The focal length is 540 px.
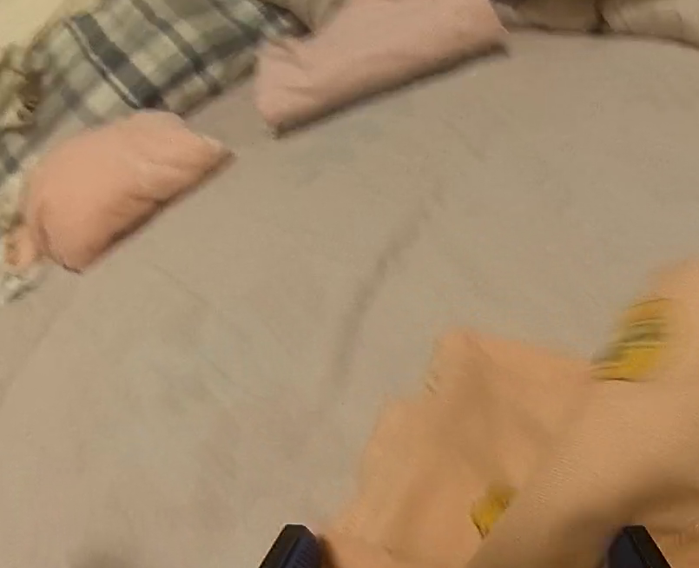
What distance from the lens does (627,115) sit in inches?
13.82

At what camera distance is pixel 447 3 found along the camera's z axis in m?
0.502

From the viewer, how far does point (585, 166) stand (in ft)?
1.024

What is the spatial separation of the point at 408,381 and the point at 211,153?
37.4 cm

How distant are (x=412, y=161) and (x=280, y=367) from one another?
19.4cm

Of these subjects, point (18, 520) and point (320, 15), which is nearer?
point (18, 520)

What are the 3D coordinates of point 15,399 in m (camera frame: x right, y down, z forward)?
(-0.277, 0.074, 0.369)

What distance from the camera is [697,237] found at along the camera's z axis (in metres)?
0.230

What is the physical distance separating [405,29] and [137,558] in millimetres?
498

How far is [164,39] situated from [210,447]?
68.1 cm

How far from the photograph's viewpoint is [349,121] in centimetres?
49.7

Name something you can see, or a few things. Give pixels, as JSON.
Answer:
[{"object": "garment", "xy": [552, 511]}]

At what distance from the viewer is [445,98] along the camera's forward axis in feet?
1.531

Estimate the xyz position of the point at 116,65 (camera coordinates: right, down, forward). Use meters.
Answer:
(-0.343, -0.323, 0.678)

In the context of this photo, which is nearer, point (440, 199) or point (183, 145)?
point (440, 199)

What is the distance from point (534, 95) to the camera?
0.419 metres

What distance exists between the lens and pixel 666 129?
32.1cm

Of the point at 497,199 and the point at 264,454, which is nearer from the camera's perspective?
the point at 264,454
